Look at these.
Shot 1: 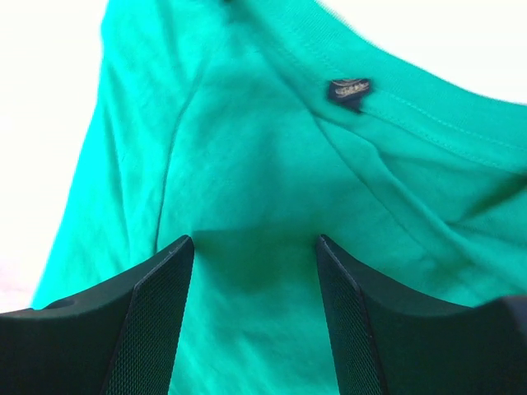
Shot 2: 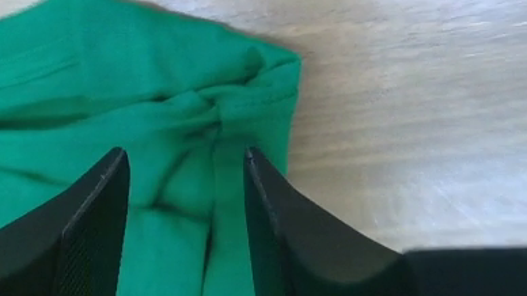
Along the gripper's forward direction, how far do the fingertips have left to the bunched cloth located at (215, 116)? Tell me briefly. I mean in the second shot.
It's 2.4 centimeters.
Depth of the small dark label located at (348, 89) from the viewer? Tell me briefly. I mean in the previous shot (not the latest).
It's roughly 13.4 centimeters from the lens.
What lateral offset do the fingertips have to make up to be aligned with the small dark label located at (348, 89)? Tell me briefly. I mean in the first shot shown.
Roughly 4.1 centimeters to the right.
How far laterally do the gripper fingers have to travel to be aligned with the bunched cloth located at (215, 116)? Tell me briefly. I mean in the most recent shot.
Something like 1.0 centimeters to the right.
